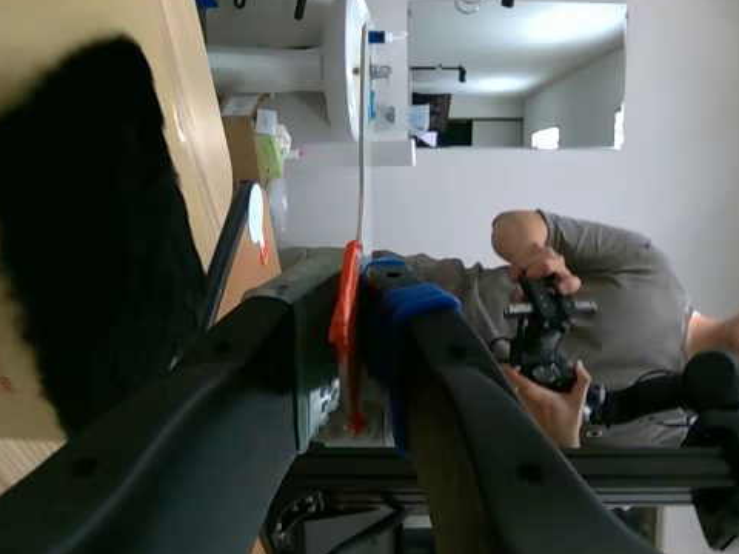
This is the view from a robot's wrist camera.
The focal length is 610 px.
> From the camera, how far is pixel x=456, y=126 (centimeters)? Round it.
234 cm
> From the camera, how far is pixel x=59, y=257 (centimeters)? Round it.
14 cm
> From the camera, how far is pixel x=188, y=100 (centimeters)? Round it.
50 cm
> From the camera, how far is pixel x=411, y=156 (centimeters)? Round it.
206 cm
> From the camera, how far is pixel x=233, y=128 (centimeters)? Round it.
195 cm
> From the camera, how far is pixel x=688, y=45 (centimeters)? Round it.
204 cm
